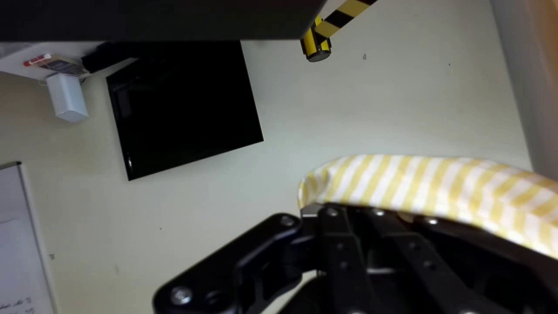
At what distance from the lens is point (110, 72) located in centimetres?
156.7

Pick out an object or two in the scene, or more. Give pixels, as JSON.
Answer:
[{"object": "towel", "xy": [419, 182]}]

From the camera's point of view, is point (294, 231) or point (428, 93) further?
point (428, 93)

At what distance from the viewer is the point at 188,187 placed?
1.531 meters

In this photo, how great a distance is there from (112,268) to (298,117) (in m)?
1.193

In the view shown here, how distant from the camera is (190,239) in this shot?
5.057ft

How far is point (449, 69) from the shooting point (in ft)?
4.648

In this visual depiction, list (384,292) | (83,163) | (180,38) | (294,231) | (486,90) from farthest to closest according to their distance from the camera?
1. (83,163)
2. (486,90)
3. (180,38)
4. (294,231)
5. (384,292)

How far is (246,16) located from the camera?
157 mm

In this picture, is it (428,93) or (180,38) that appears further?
(428,93)

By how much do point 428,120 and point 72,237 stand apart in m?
1.832

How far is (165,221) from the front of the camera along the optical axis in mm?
1554

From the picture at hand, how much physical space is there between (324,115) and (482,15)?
2.697 ft

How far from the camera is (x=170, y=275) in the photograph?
1562mm

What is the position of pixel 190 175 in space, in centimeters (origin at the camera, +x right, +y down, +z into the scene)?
(-43.5, 7.9, 152.8)

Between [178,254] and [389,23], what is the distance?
1.462m

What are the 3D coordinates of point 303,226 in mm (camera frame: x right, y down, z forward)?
(8, 26, 123)

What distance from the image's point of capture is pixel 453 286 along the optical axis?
7.9cm
